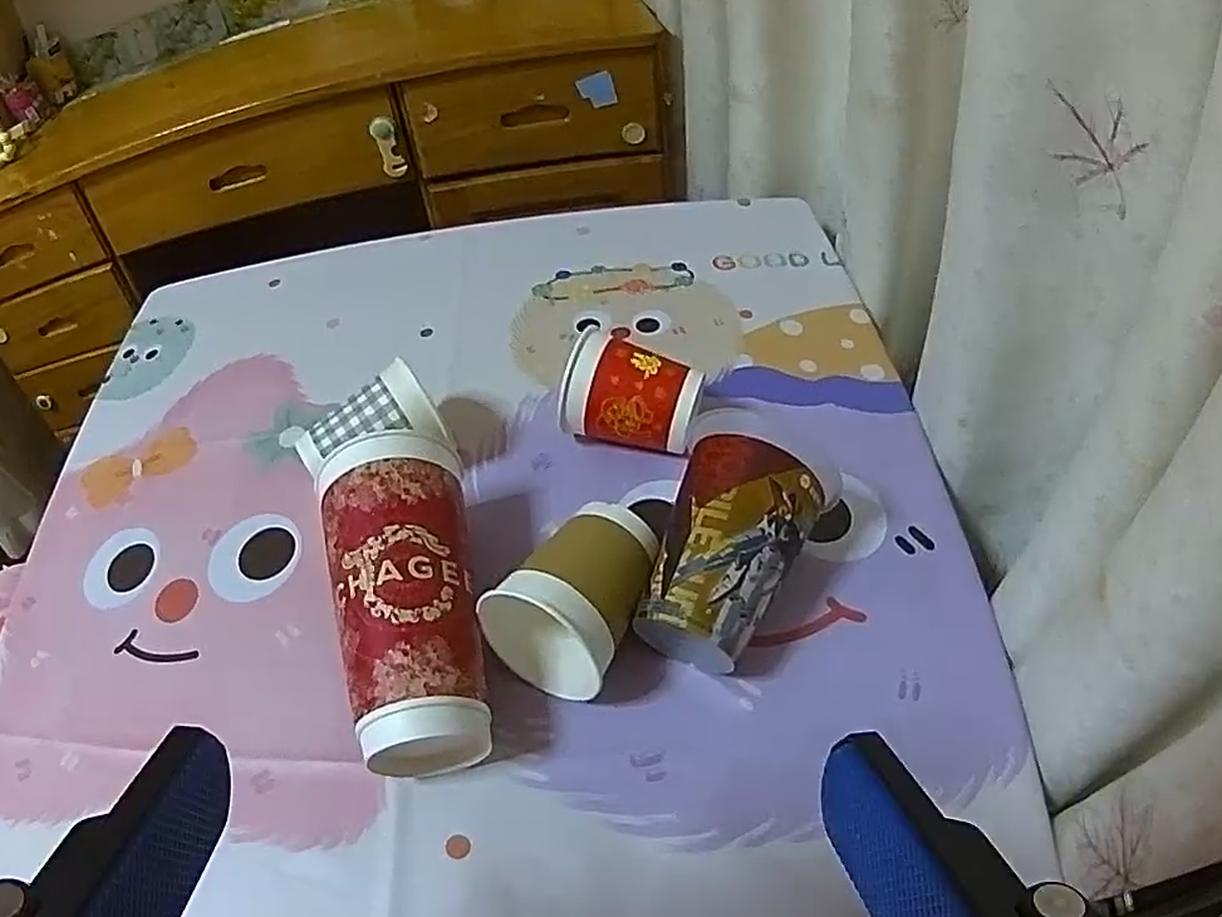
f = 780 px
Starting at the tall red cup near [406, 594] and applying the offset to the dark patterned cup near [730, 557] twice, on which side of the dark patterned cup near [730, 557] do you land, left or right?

right

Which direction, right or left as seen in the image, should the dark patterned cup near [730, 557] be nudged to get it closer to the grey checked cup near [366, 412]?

left

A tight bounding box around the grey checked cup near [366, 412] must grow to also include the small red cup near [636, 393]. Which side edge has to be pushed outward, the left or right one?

right

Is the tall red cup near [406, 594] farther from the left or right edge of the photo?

right

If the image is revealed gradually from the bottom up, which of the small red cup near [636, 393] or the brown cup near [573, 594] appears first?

the brown cup

